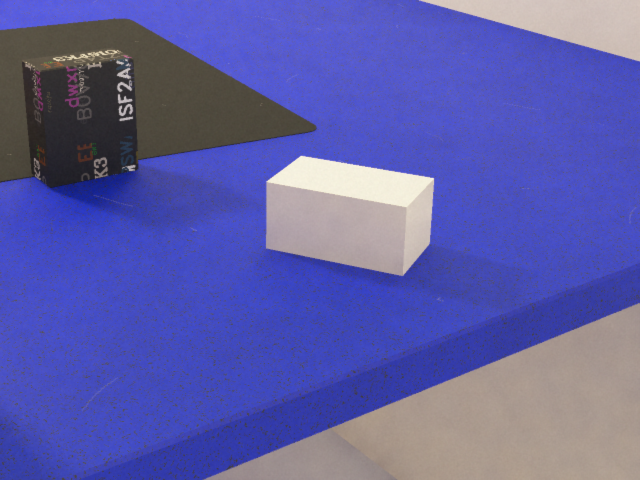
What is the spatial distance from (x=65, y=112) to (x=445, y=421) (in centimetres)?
88.9

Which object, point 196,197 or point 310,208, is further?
point 196,197

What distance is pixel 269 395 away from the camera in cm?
52.6

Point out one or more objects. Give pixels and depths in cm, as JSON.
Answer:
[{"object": "box", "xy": [81, 116], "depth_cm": 75.2}]

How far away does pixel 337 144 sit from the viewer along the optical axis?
0.857 metres

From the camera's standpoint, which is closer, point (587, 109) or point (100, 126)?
point (100, 126)

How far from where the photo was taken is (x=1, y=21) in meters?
1.198

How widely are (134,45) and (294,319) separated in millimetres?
596

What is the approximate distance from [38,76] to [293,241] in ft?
0.685

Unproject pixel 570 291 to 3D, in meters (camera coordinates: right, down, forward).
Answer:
(0.144, 0.030, 0.637)

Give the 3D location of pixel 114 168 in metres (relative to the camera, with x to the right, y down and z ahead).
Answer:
(-0.144, -0.050, 0.781)

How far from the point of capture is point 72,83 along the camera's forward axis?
2.428ft

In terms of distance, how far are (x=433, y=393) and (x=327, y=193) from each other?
90.0cm

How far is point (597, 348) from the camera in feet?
4.076

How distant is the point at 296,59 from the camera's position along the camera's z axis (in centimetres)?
108.3

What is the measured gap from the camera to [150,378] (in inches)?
21.18

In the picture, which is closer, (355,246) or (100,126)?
(355,246)

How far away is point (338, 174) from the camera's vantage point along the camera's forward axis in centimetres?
67.5
